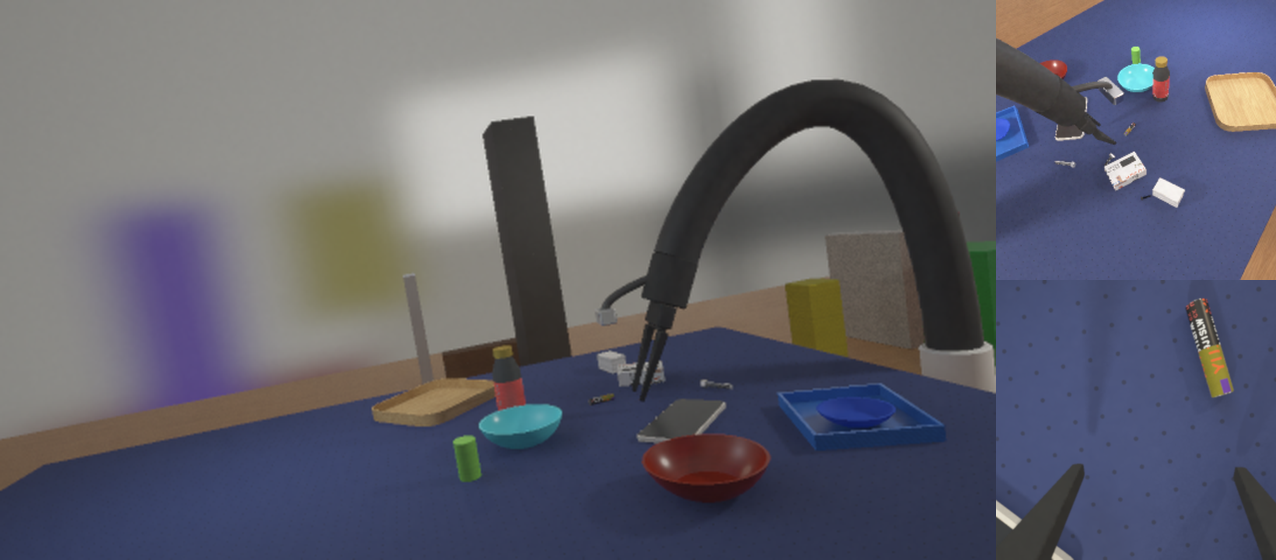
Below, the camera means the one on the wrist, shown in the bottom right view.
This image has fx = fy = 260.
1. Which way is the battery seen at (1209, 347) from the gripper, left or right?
Right.
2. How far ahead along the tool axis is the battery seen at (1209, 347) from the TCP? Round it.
~2 centimetres.
